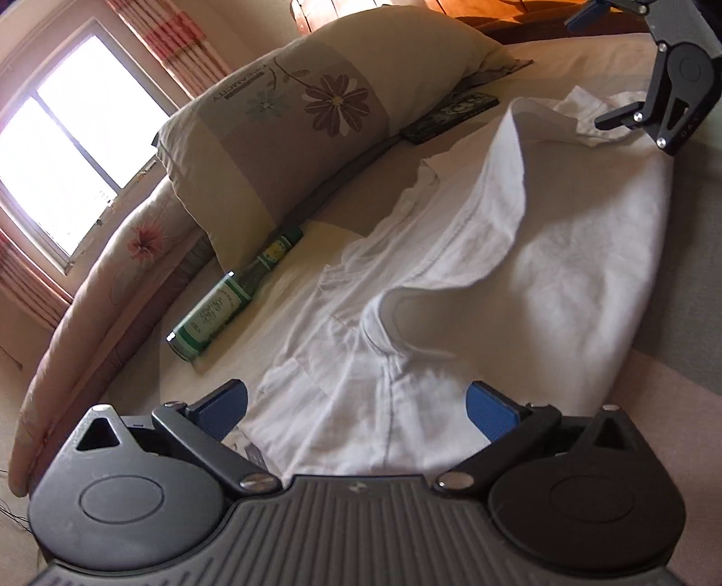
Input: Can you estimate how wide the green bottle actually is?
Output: Approx. 4.8 centimeters
